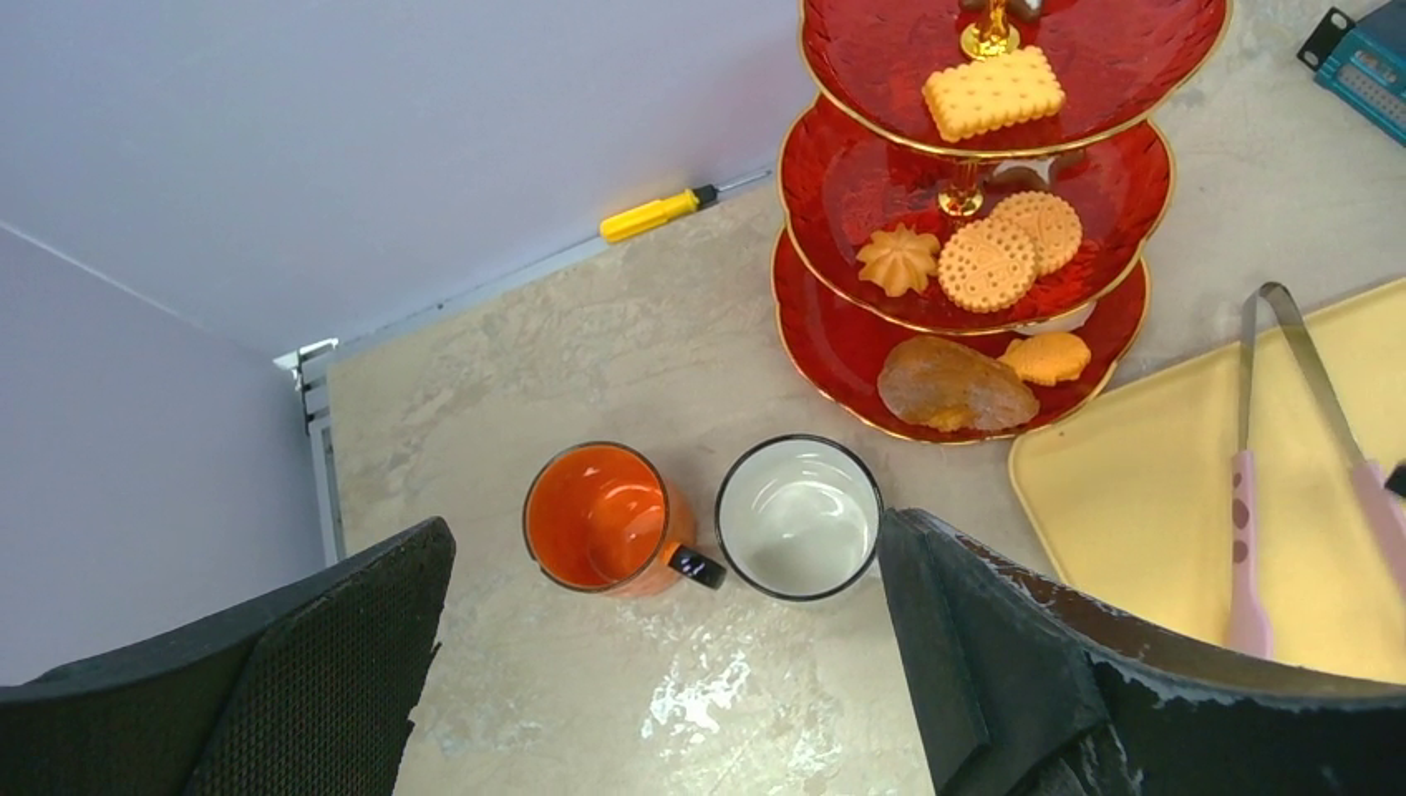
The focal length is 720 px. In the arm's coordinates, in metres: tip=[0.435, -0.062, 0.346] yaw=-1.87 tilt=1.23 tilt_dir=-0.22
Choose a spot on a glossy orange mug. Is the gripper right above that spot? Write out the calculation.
Glossy orange mug: pixel (607, 514)
Going straight down, the gripper lands at: (809, 641)
Error right in the image ≈ -0.134 m
Error up in the image ≈ 0.084 m
Image right, in the arm's axes = (cos(yaw), sin(yaw)) = (cos(-1.87), sin(-1.87)) = (-0.295, -0.956)
Image up, in the arm's axes = (-sin(yaw), cos(yaw)) = (0.956, -0.295)
Move = error right × image right + error up × image up = -0.134 × (-0.295, -0.956) + 0.084 × (0.956, -0.295) = (0.120, 0.103) m
Target = tip + move = (0.435, -0.062) + (0.120, 0.103) = (0.555, 0.041) m
Distance to move = √(0.120² + 0.103²) = 0.158 m
Lined up (within 0.02 m)? 0.158 ≥ 0.02, so no
